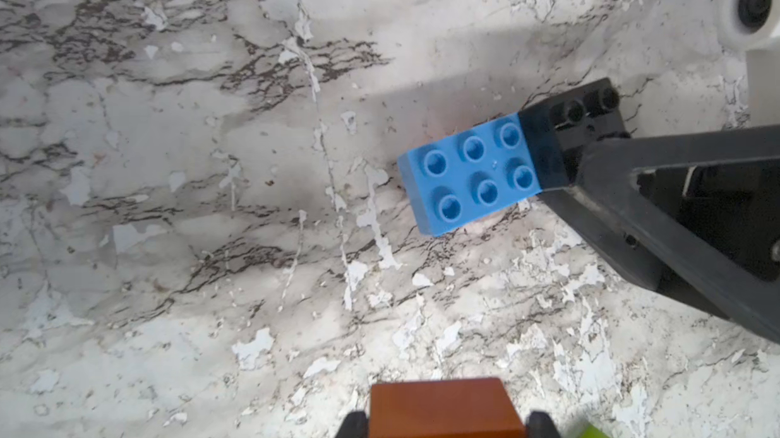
If the orange brick seen at <447, 430> and the blue brick seen at <468, 175> swapped places, would the orange brick seen at <447, 430> look smaller to the camera afterward? Answer: yes
If a waterline drawn on the image rose steadily from its bottom edge, which of the orange brick seen at <447, 430> or the blue brick seen at <468, 175> would it reach first? Answer: the orange brick
